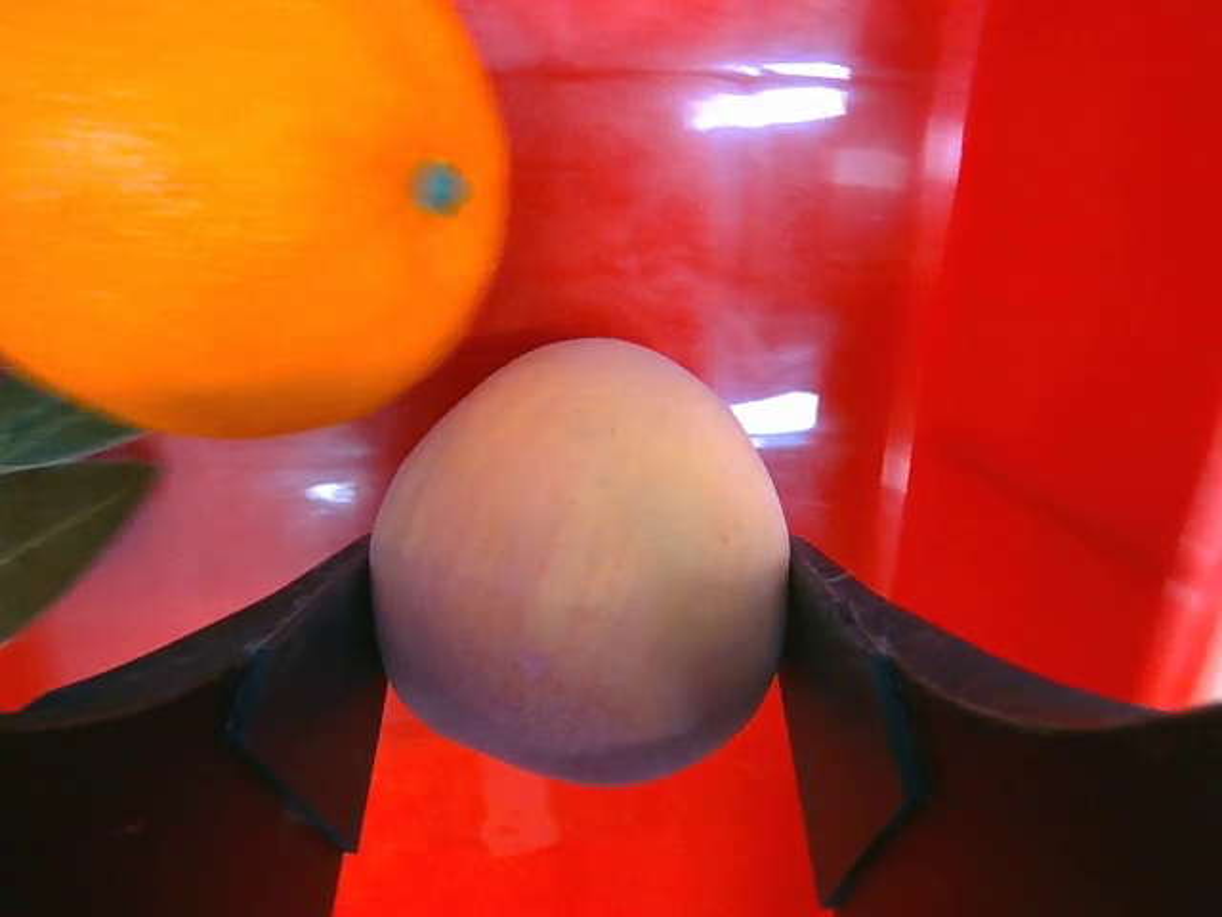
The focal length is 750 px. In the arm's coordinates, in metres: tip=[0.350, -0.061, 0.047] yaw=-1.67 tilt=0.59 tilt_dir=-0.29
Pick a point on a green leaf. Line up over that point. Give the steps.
Green leaf: at (58, 518)
Spot straight below the gripper: (587, 550)
Offset right in the image ≈ -0.099 m
Offset up in the image ≈ 0.010 m
Image right, in the arm's axes = (cos(yaw), sin(yaw)) = (cos(-1.67), sin(-1.67)) = (-0.099, -0.995)
Image up, in the arm's axes = (-sin(yaw), cos(yaw)) = (0.995, -0.099)
Move = offset right · image right + offset up · image up = -0.099 · (-0.099, -0.995) + 0.010 · (0.995, -0.099) = (0.020, 0.098) m
Target = tip + move = (0.350, -0.061) + (0.020, 0.098) = (0.370, 0.037) m
Length of the move = √(0.020² + 0.098²) = 0.100 m
Lined up already (within 0.02 m)? 0.100 ≥ 0.02, so no
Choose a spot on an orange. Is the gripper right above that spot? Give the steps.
Orange: at (231, 191)
Spot straight below the gripper: (587, 550)
Offset right in the image ≈ -0.041 m
Offset up in the image ≈ 0.065 m
Image right, in the arm's axes = (cos(yaw), sin(yaw)) = (cos(-1.67), sin(-1.67)) = (-0.099, -0.995)
Image up, in the arm's axes = (-sin(yaw), cos(yaw)) = (0.995, -0.099)
Move = offset right · image right + offset up · image up = -0.041 · (-0.099, -0.995) + 0.065 · (0.995, -0.099) = (0.069, 0.034) m
Target = tip + move = (0.350, -0.061) + (0.069, 0.034) = (0.419, -0.027) m
Length of the move = √(0.069² + 0.034²) = 0.077 m
Lined up (within 0.02 m)? 0.077 ≥ 0.02, so no
